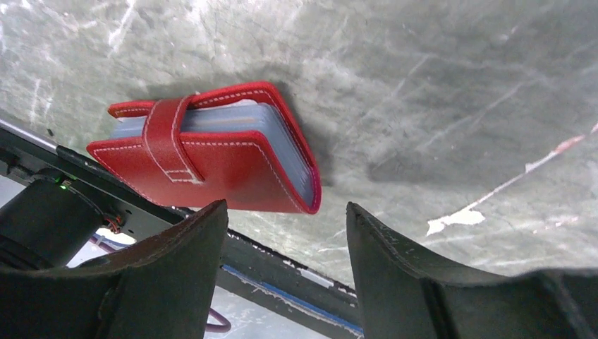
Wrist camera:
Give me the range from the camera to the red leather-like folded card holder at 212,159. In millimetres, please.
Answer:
131 mm.
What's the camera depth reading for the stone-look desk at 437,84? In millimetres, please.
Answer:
116 mm.
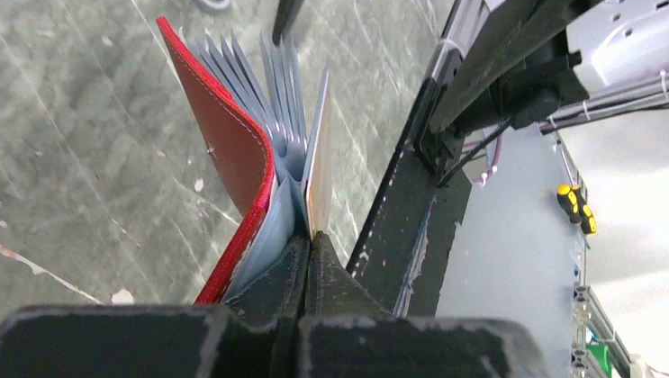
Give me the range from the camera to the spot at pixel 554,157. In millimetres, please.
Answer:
765 mm.
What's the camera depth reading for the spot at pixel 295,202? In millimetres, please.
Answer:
119 mm.
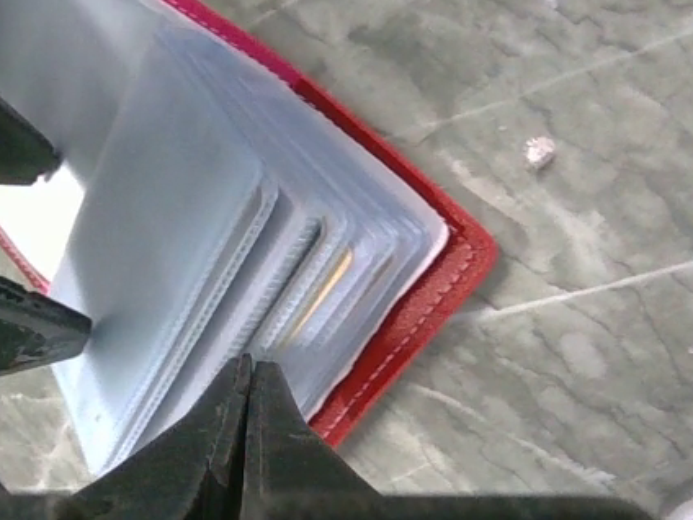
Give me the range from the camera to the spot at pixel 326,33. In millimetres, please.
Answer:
154 mm.
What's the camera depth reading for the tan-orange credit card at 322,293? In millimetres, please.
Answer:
140 mm.
